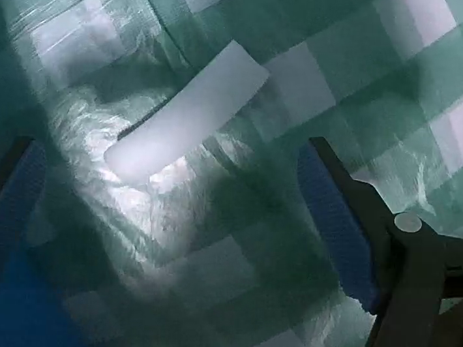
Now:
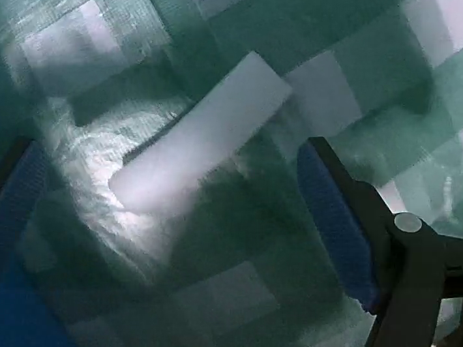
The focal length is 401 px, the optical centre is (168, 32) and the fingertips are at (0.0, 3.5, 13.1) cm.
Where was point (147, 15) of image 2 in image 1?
[143, 8]
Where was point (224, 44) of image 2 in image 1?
[209, 35]
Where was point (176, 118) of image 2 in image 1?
[166, 100]
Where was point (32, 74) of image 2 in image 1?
[40, 61]
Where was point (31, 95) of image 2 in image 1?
[38, 80]
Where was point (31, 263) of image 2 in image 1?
[33, 237]
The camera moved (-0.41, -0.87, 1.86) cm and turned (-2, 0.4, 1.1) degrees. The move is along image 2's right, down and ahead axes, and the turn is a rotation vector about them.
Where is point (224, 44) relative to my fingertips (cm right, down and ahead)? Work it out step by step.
Match in image 1: (209, 35)
Lens distortion: small
Corrected for the turn = (209, 35) rotated by (2, -0.4, -1.1) degrees = (206, 20)
Parallax in y = 20 − 44 = -24 px
Pixels from centre = 20 − 32 = -12 px
Depth = (focal length × move down − pixels from centre × move ahead) / parallax = (401 × (-0.87) − (-12) × 1.86) / (-24) = (-348.87 − (-22.32)) / (-24) = -326.55 / (-24) = 13.6 cm
Right of the camera = (x − centre x) × depth / focal length = (224 − 168) × 13.6 / 401 = 1.9 cm
Down from the camera = (y − centre y) × depth / focal length = (44 − 32) × 13.6 / 401 = 0.4 cm
Offset = (right, down, depth) − fingertips = (1.9, 0.4, 13.6) − (0.0, 3.5, 13.1) = (1.9, -3.1, 0.5) cm
Between the fingers? no
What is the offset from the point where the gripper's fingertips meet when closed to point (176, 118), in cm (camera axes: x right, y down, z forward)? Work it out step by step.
Match in image 1: (166, 100)
Lens distortion: small
Corrected for the turn = (166, 100) rotated by (2, -0.4, -1.1) degrees = (164, 86)
Parallax in y = 86 − 118 = -32 px
Pixels from centre = 86 − 32 = 54 px
Depth = (focal length × move down − pixels from centre × move ahead) / parallax = (401 × (-0.87) − 54 × 1.86) / (-32) = (-348.87 − 100.44) / (-32) = -449.31 / (-32) = 14.0 cm
Right of the camera = (x − centre x) × depth / focal length = (176 − 168) × 14.0 / 401 = 0.3 cm
Down from the camera = (y − centre y) × depth / focal length = (118 − 32) × 14.0 / 401 = 3.0 cm
Offset = (right, down, depth) − fingertips = (0.3, 3.0, 14.0) − (0.0, 3.5, 13.1) = (0.3, -0.5, 0.9) cm
Between the fingers? maybe
